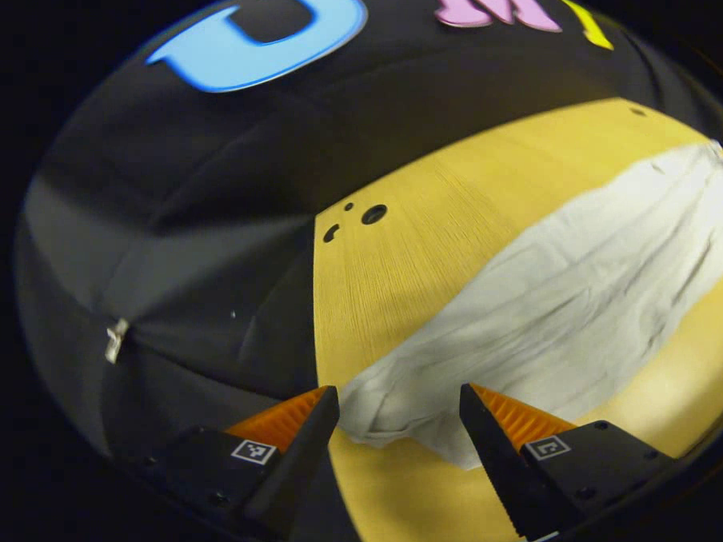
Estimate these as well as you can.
### Compute the depth of the point at <248, 132> in camera coordinates.
[A] 36 cm
[B] 24 cm
[C] 16 cm
A

### How far back from the lens is the yellow wood-grain table near <413, 248>?
[A] 24 cm
[B] 16 cm
[C] 36 cm
[D] 54 cm
C

### Quick one: the point at <293, 197> or the point at <439, 182>, which is farther out from the camera?
[A] the point at <439, 182>
[B] the point at <293, 197>
B

### How far is the point at <421, 130> from me, looking through this camera?
[A] 93 cm
[B] 399 cm
[C] 193 cm
[D] 45 cm
D

### Distance of the point at <427, 128> relative to the yellow wood-grain table near <413, 248>?
[A] 32 cm
[B] 16 cm
[C] 8 cm
[D] 4 cm
A

### The point at <561, 428> closer than the point at <427, 128>?
[A] No
[B] Yes
B

### Please compute the straight-line distance between the point at <439, 182> and the point at <248, 132>.
[A] 4 cm
[B] 18 cm
[C] 37 cm
[D] 8 cm
C

### Report the depth value at the point at <504, 176>.
[A] 35 cm
[B] 17 cm
A

